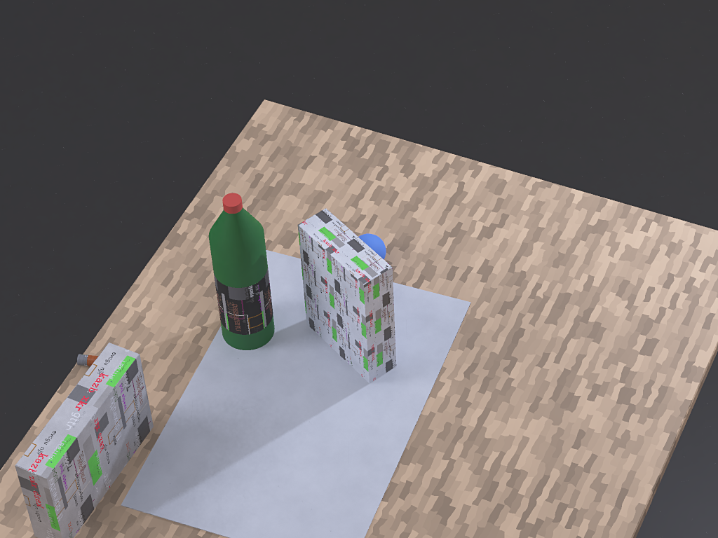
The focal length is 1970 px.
Query: For this photo, is the spot at (45, 491) or the spot at (81, 345) closer to the camera? Reply in plain English.
Result: Pretty sure it's the spot at (45, 491).
Query: Tell me the distance from the camera to the bottle seen at (241, 277). Roughly is fine. Reply in plain English.
Result: I'd say 3.1 m.
Query: i need the depth for the box seen at (85, 444)
Roughly is fine. Reply in plain English.
Result: 2.9 m from the camera.
Query: How far back from the lens is the spot at (79, 505)? Roughly is fine. Reply in plain English.
Result: The spot at (79, 505) sits about 3.0 m away.
Query: If I'm looking through this camera, how far away is the spot at (570, 459)? Roughly is fine. Reply in plain English.
Result: Roughly 3.1 m from the viewpoint.
